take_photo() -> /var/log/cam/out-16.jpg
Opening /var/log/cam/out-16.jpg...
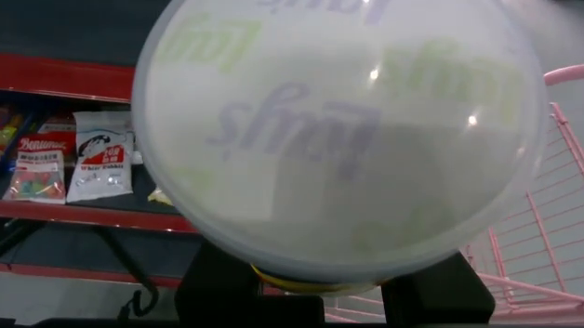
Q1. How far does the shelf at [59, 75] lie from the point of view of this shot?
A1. 332 millimetres or so.

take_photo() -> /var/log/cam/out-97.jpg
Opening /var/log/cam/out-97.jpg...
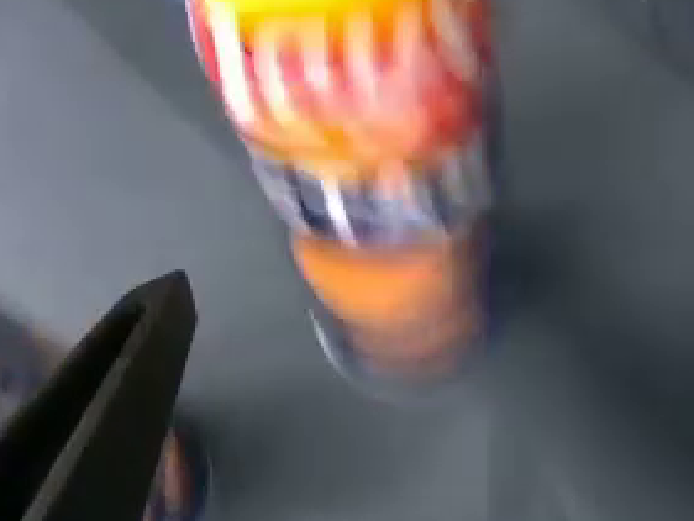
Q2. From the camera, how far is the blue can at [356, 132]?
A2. Depth: 117 millimetres.

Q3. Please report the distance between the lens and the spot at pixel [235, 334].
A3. I'd estimate 292 millimetres.

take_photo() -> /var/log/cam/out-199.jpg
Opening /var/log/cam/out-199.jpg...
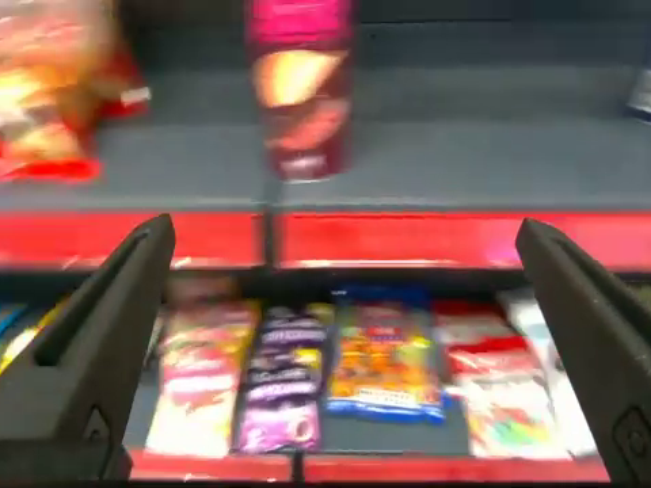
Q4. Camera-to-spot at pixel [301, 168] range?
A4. Somewhere near 347 millimetres.

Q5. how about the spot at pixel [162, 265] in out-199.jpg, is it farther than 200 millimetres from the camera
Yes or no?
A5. No

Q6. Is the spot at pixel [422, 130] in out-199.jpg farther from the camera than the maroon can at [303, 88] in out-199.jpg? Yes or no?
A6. Yes

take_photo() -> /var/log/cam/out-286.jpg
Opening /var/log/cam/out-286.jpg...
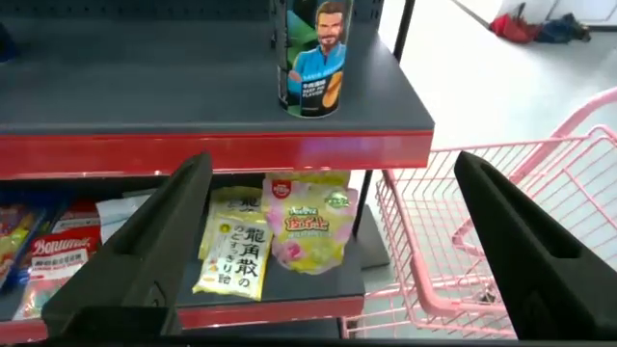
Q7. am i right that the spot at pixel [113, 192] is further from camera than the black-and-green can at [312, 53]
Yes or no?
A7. Yes

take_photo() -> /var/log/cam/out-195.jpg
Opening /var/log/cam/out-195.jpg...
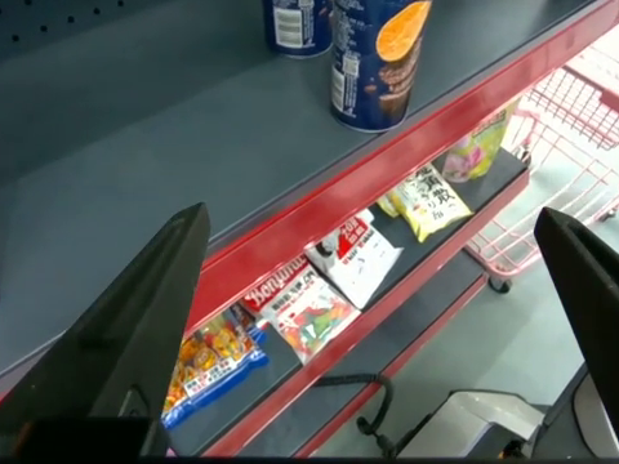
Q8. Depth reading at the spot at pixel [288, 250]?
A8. Roughly 318 millimetres.

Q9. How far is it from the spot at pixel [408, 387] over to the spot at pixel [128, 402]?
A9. Roughly 1168 millimetres in a straight line.

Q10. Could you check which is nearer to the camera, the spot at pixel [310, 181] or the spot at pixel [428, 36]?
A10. The nearer one is the spot at pixel [310, 181].

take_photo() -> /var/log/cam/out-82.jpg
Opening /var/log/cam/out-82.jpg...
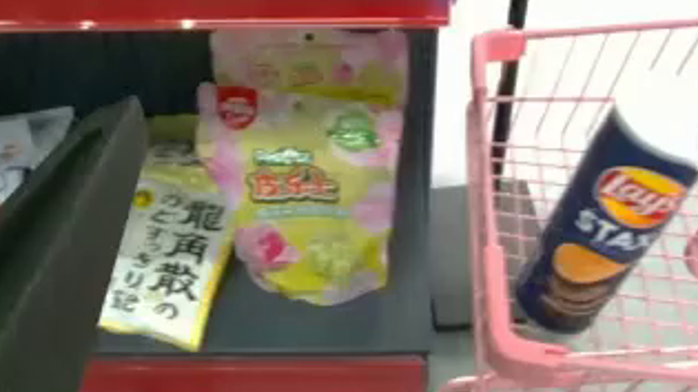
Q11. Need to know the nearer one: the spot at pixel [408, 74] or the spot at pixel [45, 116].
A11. The spot at pixel [408, 74] is nearer the lens.

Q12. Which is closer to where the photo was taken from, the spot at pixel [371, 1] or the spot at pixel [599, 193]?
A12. Should be the spot at pixel [371, 1].

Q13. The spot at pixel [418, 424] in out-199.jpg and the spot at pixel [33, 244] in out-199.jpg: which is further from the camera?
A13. The more distant is the spot at pixel [418, 424] in out-199.jpg.

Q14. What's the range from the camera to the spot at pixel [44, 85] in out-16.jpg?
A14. It's roughly 339 millimetres from the lens.

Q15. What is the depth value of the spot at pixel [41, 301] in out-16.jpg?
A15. Estimated at 1006 millimetres.

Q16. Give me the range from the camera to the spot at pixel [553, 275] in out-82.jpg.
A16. The depth is 514 millimetres.

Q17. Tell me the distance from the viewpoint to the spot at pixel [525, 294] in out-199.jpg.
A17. The spot at pixel [525, 294] in out-199.jpg sits about 753 millimetres away.

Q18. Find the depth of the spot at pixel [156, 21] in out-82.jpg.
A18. Somewhere near 347 millimetres.

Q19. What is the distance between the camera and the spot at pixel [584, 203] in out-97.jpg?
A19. The spot at pixel [584, 203] in out-97.jpg sits about 296 millimetres away.

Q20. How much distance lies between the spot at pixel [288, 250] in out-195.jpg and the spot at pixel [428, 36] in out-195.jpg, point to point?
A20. I'd say 272 millimetres.

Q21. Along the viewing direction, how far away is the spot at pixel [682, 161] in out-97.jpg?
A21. 299 millimetres or so.

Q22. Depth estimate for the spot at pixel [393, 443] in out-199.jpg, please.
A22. 605 millimetres from the camera.

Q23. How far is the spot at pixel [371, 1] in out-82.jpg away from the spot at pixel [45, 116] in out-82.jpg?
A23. ~571 millimetres

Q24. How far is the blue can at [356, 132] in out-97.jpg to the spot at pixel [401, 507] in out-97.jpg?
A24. Roughly 169 millimetres.

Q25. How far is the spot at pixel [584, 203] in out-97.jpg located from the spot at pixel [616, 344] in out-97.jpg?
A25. approx 57 millimetres

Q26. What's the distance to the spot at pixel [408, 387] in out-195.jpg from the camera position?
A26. About 1137 millimetres from the camera.

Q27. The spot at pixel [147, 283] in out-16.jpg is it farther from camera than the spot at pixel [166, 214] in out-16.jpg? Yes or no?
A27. Yes

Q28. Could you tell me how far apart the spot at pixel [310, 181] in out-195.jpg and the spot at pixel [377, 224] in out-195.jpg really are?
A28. Around 498 millimetres.

